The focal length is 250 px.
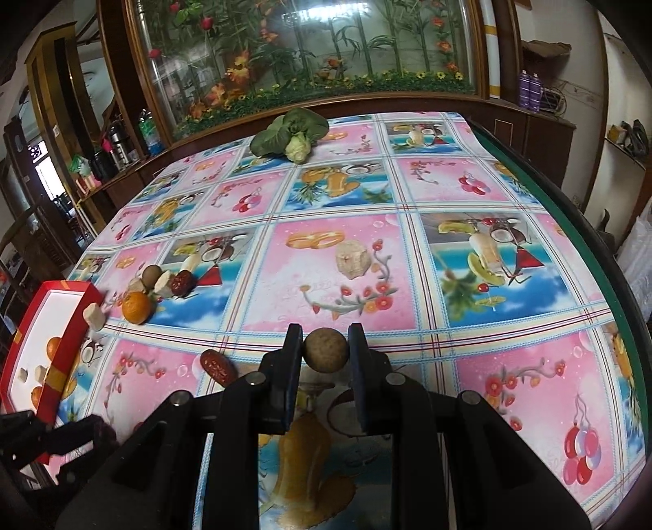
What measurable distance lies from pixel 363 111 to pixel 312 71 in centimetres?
34.0

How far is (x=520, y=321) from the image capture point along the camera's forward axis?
13.1cm

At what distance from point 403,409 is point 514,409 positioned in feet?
0.324

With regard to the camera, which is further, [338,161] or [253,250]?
[338,161]

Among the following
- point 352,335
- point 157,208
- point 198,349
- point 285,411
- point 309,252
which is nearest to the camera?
point 285,411

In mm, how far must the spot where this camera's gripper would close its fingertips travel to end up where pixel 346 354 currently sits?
19

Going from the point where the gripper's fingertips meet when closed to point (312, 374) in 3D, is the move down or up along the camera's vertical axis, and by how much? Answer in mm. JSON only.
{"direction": "down", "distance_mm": 27}

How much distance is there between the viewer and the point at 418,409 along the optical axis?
63mm

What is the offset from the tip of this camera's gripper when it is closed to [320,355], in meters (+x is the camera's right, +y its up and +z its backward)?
(-0.002, -0.003, 0.019)

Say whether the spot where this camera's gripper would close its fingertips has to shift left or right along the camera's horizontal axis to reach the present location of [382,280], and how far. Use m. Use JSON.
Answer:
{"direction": "right", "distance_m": 0.043}

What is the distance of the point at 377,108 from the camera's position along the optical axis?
0.990 meters

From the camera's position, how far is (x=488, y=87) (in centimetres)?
80.3

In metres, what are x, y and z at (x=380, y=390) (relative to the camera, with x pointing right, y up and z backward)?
(0.019, -0.041, -0.076)

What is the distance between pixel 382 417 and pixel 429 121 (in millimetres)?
507

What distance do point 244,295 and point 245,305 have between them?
0.011 meters

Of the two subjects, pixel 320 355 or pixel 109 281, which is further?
pixel 109 281

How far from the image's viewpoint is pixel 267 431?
2.58 inches

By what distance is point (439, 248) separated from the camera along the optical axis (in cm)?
19.4

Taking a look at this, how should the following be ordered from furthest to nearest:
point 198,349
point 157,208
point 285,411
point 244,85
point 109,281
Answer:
point 244,85 > point 157,208 > point 109,281 > point 198,349 > point 285,411

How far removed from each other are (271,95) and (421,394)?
139.5 cm

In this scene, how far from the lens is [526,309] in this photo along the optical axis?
0.445 ft

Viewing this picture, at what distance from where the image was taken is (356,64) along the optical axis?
36.16 inches

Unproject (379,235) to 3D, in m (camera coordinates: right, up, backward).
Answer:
(0.049, 0.029, -0.217)

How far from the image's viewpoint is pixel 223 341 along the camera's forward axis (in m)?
0.168

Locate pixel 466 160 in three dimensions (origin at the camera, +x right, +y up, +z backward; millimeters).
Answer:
(215, 162, -307)

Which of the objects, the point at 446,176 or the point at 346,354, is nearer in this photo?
the point at 346,354

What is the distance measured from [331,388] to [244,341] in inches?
2.79
